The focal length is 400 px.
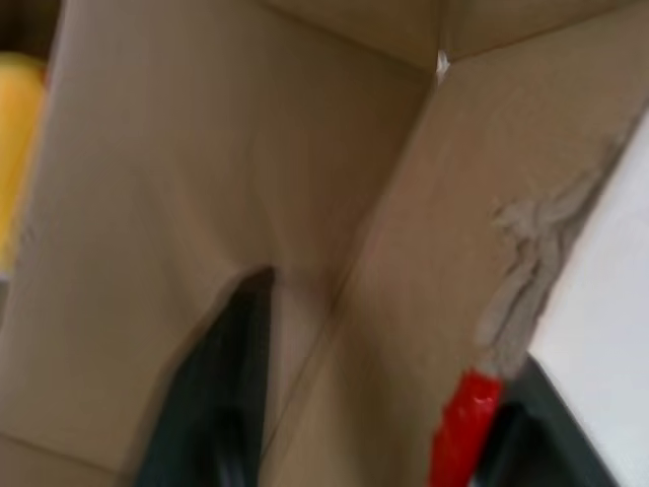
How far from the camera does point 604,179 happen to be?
56 mm

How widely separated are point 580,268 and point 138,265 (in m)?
0.11

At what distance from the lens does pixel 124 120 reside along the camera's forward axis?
95 mm

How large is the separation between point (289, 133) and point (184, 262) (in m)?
0.04

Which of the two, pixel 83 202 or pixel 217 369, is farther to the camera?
pixel 83 202

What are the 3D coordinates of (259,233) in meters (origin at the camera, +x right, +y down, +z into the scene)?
(-0.015, -0.002, 0.104)

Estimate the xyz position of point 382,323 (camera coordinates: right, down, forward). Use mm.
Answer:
(13, 16, 81)

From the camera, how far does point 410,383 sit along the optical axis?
0.06 meters

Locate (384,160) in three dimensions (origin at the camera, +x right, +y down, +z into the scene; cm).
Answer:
(1.8, -2.2, 11.0)

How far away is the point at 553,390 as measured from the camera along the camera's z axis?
0.06 m

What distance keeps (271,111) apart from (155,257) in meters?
0.05

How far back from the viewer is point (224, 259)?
0.341 feet

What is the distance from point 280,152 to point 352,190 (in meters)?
0.02

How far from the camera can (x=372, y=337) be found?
0.08 metres

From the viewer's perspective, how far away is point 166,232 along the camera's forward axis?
10.1cm

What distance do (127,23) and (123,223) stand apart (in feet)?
0.15

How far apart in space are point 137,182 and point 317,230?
1.84 inches

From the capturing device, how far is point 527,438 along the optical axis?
6.1 cm

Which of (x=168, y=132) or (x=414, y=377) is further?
(x=168, y=132)

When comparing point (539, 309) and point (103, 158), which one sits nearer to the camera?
point (539, 309)

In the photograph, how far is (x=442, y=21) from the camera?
0.10 m
